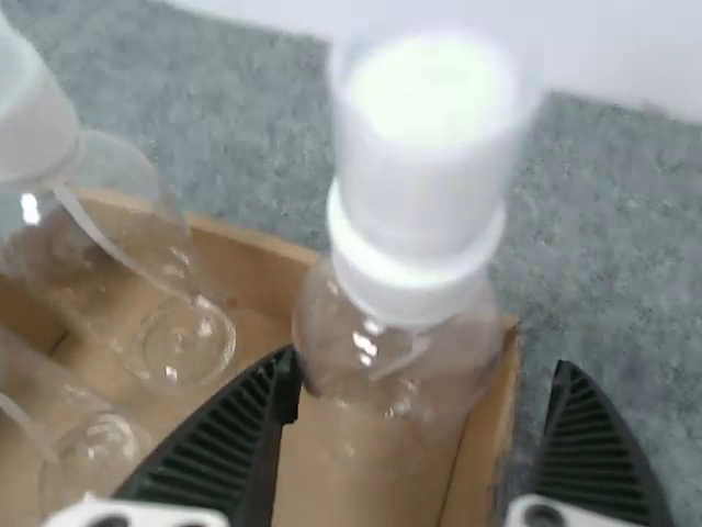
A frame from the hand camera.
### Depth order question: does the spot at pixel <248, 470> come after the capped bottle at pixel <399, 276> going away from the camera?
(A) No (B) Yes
B

